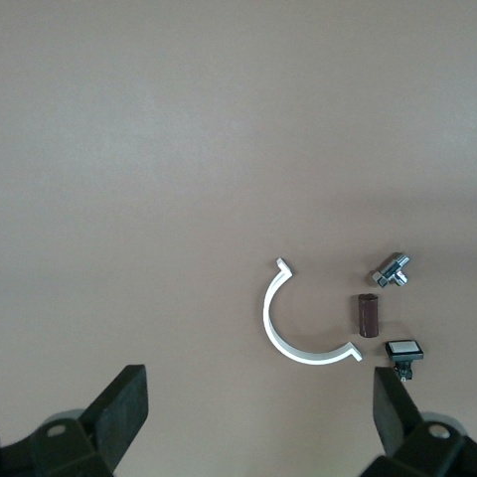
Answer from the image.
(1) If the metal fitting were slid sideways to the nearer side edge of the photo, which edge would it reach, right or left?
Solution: right
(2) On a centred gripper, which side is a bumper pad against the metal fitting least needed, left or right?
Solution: left
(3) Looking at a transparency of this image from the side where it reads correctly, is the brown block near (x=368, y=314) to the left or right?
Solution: right
